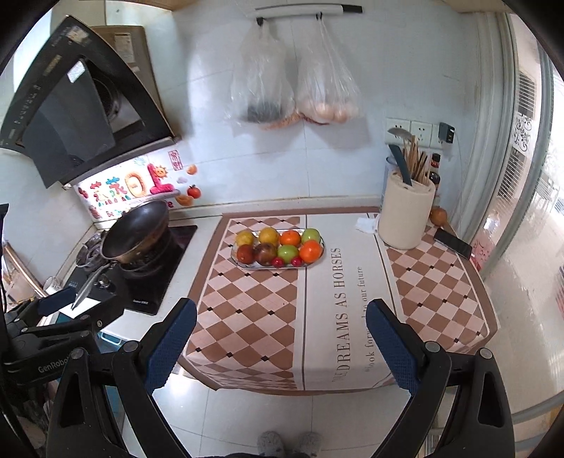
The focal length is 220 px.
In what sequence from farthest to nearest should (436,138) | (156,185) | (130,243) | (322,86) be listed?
(156,185), (130,243), (436,138), (322,86)

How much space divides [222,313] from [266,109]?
1.749 ft

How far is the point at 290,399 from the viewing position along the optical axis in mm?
933

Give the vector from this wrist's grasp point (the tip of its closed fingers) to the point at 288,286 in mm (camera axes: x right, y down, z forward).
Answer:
(19, 87, 435)

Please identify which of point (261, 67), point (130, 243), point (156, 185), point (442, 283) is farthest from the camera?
point (156, 185)

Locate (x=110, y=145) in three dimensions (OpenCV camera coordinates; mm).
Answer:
(-471, -261, 422)

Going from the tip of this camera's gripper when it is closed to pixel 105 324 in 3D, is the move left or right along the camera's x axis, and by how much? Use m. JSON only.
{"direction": "left", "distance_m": 0.130}

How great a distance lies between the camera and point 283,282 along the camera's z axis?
0.577 meters

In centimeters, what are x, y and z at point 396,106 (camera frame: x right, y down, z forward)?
(35.8, -41.1, 50.9)

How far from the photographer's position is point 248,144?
25.86 inches

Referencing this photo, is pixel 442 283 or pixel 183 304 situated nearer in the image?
pixel 183 304

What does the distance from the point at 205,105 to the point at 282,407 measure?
1378 mm

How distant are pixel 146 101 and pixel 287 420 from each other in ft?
4.750

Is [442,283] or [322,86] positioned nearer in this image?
[322,86]

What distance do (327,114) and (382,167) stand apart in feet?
1.006

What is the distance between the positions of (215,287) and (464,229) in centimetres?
91.8

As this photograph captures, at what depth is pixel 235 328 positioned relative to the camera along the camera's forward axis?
0.491 metres

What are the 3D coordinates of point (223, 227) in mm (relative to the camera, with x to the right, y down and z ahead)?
(-211, -46, 788)

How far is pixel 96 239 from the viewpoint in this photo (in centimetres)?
81.6

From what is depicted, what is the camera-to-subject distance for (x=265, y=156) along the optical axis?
2.244 ft

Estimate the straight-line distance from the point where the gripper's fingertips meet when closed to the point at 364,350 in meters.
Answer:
0.390

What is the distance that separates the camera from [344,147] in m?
0.636

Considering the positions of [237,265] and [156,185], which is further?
[156,185]

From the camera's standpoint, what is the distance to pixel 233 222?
80.0 centimetres

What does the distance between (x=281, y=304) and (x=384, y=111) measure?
640 mm

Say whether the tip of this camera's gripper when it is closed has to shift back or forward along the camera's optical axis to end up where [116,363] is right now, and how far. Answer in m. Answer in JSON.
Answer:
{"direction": "back", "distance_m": 0.073}

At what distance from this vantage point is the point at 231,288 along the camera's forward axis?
58.1 centimetres
